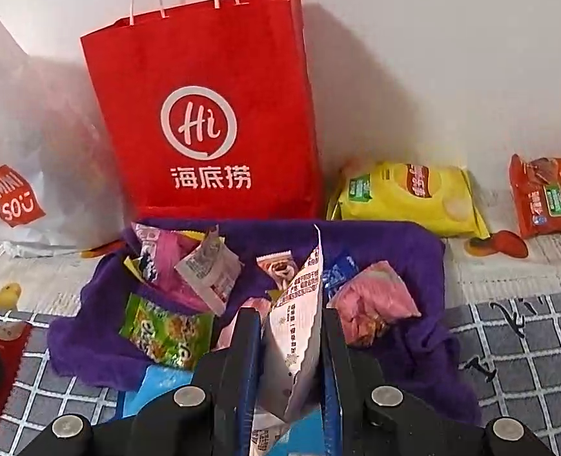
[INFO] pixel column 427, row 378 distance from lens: 264 millimeters
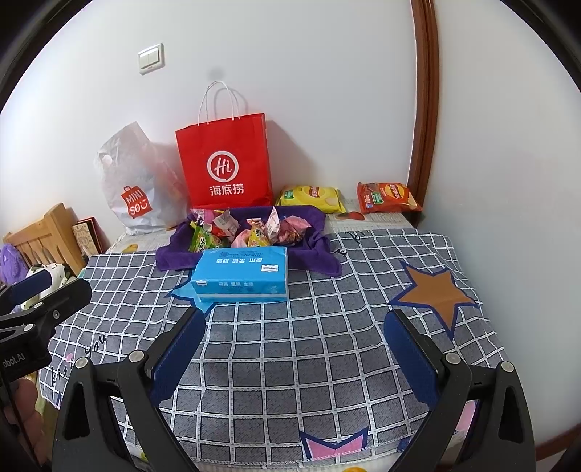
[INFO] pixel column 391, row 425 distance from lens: 186 millimeters
